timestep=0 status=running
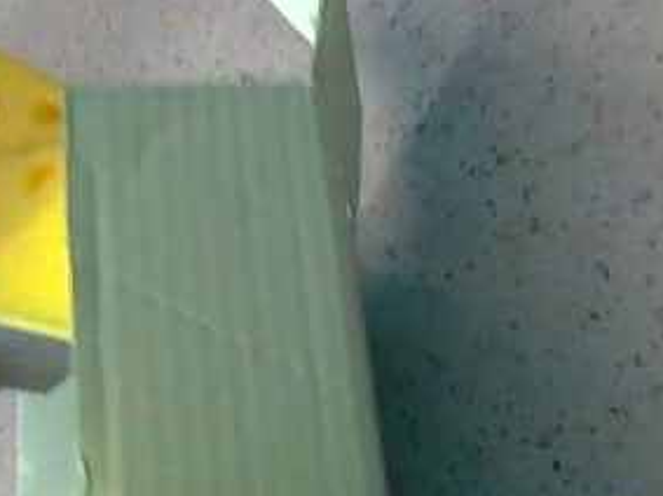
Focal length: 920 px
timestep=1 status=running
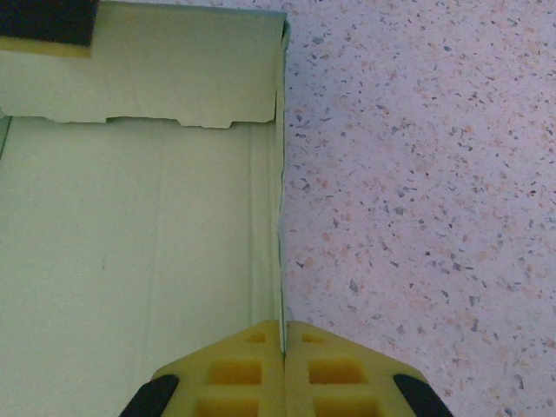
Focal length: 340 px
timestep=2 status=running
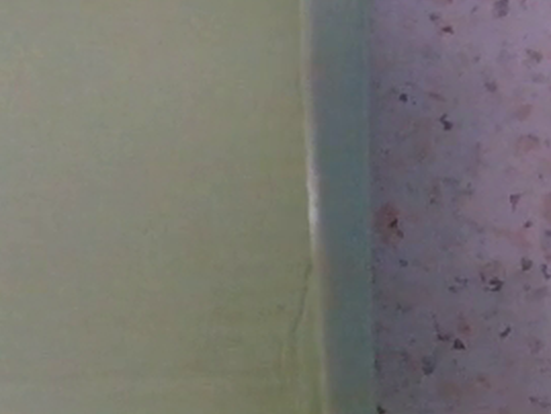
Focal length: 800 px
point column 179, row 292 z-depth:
11.9 cm.
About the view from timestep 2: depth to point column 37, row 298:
12.1 cm.
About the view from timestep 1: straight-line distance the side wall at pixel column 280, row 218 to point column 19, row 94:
9.6 cm.
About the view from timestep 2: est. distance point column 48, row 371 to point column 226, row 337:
2.7 cm.
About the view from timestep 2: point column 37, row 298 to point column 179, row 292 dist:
2.1 cm.
